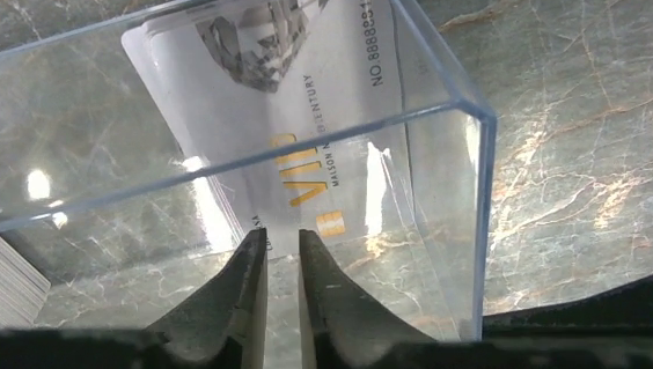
real distance the point at x=210, y=45 to the point at x=346, y=37 (inches): 1.2
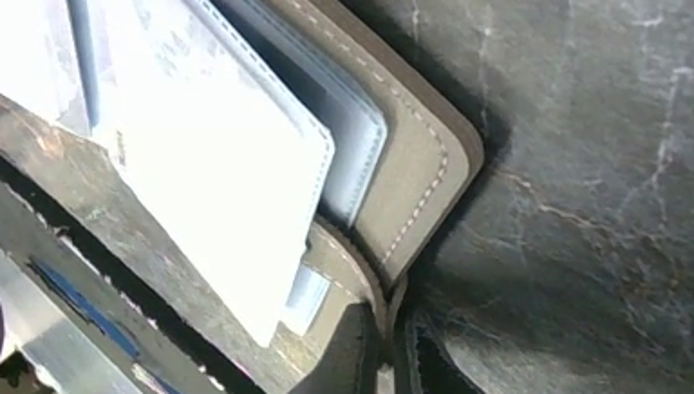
real distance the point at x=127, y=275 to the point at x=252, y=362 (inches): 3.6
